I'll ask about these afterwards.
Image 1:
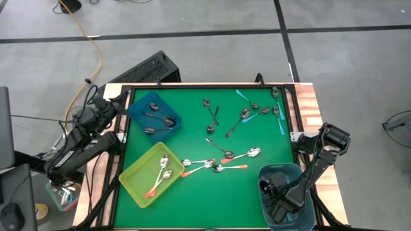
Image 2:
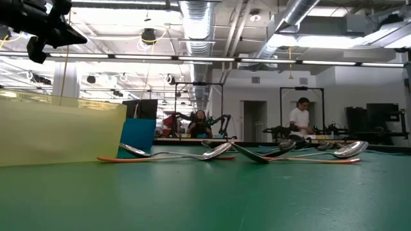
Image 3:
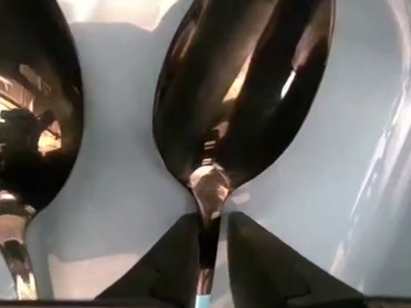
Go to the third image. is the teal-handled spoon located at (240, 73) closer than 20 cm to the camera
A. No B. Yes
B
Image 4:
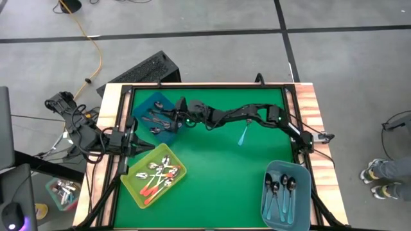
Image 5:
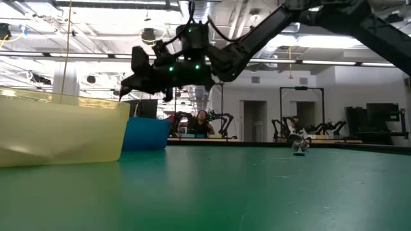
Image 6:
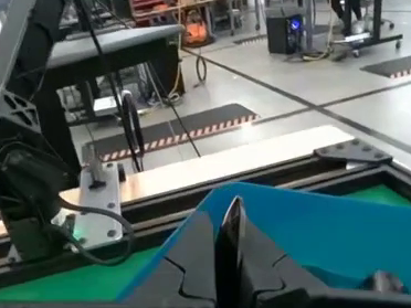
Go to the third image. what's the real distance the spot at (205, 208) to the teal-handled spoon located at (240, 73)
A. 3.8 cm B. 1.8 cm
A
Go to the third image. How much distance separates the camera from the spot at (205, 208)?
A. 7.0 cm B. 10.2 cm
B
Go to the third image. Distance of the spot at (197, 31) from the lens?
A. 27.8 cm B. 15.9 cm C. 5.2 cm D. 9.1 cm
D
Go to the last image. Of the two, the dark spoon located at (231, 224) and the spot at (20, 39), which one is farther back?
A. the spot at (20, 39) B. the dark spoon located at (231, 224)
A
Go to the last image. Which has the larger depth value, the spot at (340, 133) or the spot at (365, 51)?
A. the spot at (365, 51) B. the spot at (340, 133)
A
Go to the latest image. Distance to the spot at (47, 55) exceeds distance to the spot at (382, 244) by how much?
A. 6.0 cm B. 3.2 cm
A
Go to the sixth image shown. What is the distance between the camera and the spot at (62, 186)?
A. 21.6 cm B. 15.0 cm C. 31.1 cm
C
